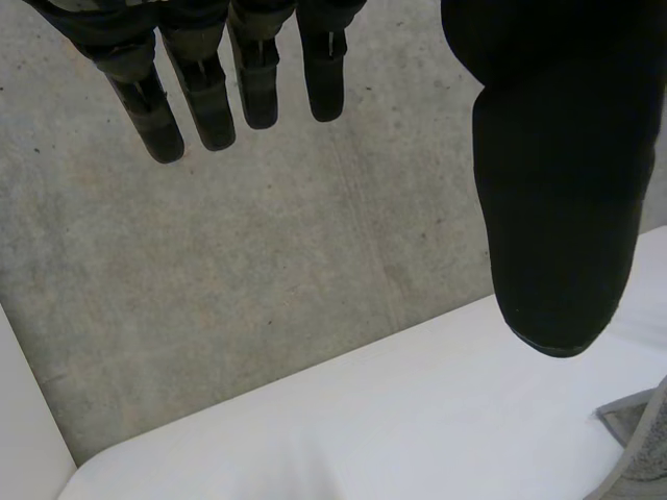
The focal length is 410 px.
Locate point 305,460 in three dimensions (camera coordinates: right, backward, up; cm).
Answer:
(-3.3, -46.2, -23.6)

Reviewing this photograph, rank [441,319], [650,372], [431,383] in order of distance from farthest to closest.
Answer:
[441,319] > [431,383] > [650,372]

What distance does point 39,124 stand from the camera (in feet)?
1.955

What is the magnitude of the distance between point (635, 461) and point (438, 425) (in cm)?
19.3

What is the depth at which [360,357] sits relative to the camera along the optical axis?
2.277 feet

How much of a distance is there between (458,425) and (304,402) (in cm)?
24.0

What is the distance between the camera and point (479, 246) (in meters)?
0.771

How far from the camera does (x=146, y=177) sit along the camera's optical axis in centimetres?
63.4

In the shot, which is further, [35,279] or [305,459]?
[35,279]

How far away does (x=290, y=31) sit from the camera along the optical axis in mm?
662

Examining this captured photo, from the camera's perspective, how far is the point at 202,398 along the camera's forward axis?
68.3 centimetres

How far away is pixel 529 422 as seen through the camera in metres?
0.408

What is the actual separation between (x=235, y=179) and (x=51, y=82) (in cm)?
29.4

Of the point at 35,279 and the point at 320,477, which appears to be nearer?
the point at 320,477

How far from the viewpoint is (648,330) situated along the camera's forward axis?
19.58 inches

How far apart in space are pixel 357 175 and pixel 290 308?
0.258 m

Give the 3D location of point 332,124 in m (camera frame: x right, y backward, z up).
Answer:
(-0.003, -0.690, 0.218)

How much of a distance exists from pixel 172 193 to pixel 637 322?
68.4cm

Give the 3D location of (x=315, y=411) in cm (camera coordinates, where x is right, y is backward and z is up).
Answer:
(-2.7, -56.3, -21.9)

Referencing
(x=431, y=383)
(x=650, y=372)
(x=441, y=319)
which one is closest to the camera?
(x=650, y=372)

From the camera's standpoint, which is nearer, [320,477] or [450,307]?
[320,477]

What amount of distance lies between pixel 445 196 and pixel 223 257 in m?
0.407

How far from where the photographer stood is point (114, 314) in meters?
0.641
